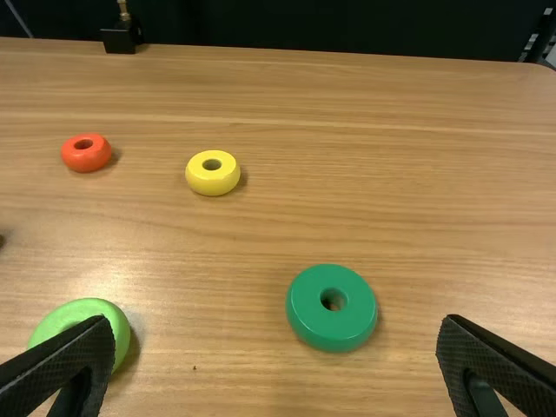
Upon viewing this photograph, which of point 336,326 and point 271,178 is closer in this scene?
point 336,326

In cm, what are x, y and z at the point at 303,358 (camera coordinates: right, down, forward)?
(1.9, 9.0, 20.3)

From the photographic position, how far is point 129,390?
18.7 centimetres

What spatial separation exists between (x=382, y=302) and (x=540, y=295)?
11.8cm

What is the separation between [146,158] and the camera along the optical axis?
13.23 inches

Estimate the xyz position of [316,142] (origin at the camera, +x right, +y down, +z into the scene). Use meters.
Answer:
(0.048, -0.073, 0.366)

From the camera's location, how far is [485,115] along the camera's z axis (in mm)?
424

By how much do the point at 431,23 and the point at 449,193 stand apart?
439 mm

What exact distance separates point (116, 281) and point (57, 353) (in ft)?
0.578

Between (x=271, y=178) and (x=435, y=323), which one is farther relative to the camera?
(x=271, y=178)

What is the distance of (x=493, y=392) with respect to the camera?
0.079 m

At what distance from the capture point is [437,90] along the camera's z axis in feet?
1.531

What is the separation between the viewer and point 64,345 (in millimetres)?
75

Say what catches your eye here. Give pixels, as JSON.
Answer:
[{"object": "dark green ring", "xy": [317, 324]}]

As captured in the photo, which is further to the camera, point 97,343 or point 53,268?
point 53,268

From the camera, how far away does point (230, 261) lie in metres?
0.252

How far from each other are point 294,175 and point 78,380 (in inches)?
10.42

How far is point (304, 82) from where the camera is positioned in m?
0.468
